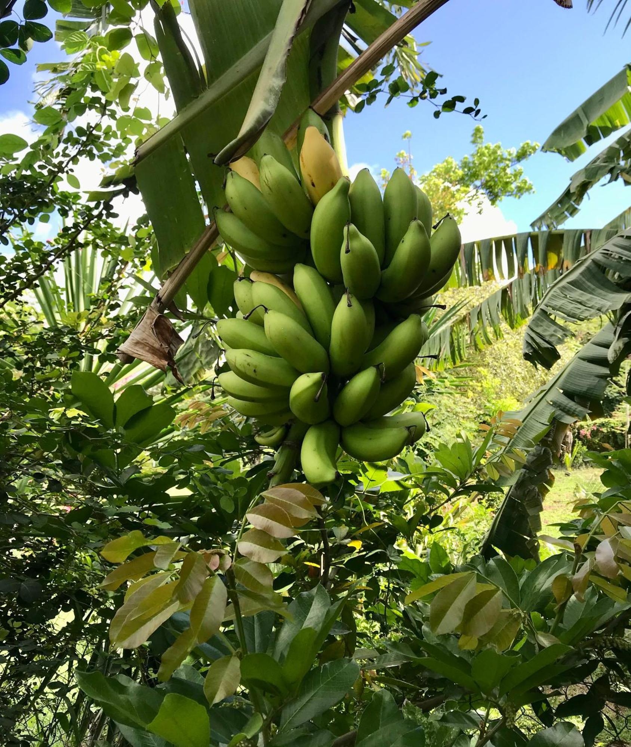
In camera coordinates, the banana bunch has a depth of 36 inches.
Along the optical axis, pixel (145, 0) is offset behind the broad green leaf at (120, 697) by 17 inches.
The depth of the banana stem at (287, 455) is 34 inches.
